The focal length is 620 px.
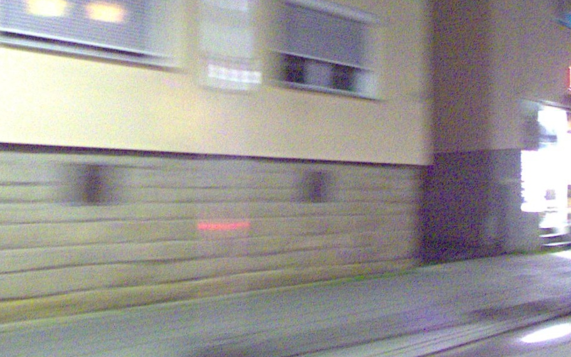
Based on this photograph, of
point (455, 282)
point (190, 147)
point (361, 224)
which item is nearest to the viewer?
point (190, 147)

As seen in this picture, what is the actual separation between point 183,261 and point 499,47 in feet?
31.0

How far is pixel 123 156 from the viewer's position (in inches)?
283

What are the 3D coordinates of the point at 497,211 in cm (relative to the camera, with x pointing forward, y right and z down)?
(1390, 470, 69)

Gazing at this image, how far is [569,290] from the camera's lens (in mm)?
8493

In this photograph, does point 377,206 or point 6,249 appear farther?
point 377,206

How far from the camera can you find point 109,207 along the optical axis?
7026mm

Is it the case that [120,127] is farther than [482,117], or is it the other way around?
[482,117]

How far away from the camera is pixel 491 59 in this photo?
45.9 ft

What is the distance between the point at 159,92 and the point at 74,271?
225 cm

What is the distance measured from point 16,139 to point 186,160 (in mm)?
2083

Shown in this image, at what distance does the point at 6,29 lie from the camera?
643 cm

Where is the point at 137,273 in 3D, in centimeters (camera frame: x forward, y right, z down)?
(726, -174, 107)

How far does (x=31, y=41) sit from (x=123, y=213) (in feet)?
6.78

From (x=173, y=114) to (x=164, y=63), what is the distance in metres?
0.59

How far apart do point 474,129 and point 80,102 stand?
9965mm

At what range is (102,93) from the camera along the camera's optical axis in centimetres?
698

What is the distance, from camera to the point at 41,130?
6516mm

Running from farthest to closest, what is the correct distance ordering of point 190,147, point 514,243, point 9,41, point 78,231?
point 514,243, point 190,147, point 78,231, point 9,41

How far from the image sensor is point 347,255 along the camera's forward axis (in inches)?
380

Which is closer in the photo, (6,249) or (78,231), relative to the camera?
(6,249)

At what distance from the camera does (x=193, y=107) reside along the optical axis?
779 centimetres

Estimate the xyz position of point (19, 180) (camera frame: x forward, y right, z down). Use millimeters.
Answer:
(6419, -2770, 17)
